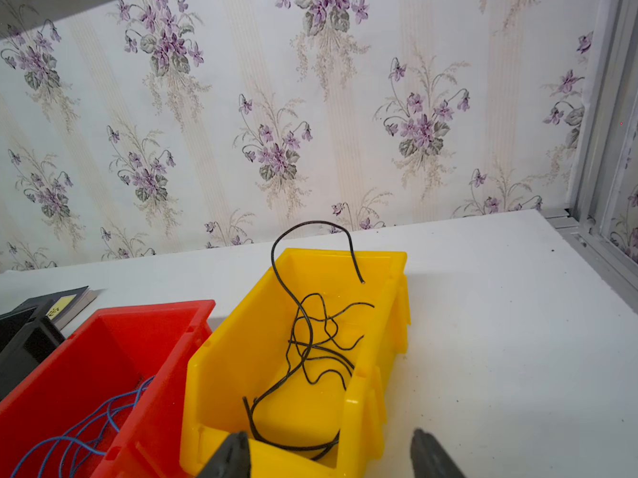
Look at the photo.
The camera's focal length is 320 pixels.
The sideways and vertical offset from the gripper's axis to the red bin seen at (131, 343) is 18 cm left and 10 cm down.
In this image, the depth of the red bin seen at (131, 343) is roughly 29 cm.
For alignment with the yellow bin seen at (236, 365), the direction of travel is left.
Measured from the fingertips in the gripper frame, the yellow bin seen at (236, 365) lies 7 cm left, 8 cm down and 12 cm forward.
